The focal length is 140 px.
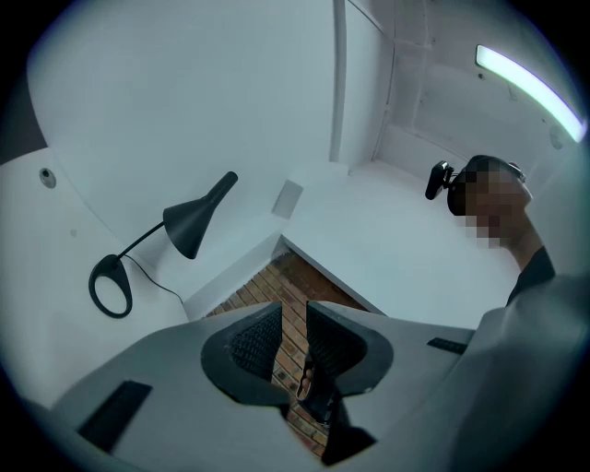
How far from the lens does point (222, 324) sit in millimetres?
65

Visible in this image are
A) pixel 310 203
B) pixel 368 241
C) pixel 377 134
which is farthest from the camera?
pixel 377 134

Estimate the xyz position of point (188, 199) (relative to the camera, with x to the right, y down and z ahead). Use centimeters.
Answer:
(-40.4, -13.9, 45.5)

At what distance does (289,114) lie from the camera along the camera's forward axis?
54.5cm

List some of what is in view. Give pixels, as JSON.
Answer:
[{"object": "ceiling strip light", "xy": [527, 76]}]

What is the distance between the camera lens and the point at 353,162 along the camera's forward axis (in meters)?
1.15

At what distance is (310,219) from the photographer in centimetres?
83.5

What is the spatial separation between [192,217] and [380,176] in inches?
58.74

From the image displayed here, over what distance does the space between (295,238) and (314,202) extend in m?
0.28

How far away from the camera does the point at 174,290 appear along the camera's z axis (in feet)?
1.69

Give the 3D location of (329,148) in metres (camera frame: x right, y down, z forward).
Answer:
(0.262, -0.630, 0.898)

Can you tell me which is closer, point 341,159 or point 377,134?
point 341,159

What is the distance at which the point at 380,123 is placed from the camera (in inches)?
42.40

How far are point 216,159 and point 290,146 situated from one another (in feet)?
1.30

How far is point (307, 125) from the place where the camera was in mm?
653

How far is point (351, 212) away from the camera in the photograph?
0.86m

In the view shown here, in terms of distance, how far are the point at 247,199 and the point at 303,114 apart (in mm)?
539

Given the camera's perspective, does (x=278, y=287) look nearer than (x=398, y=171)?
Yes
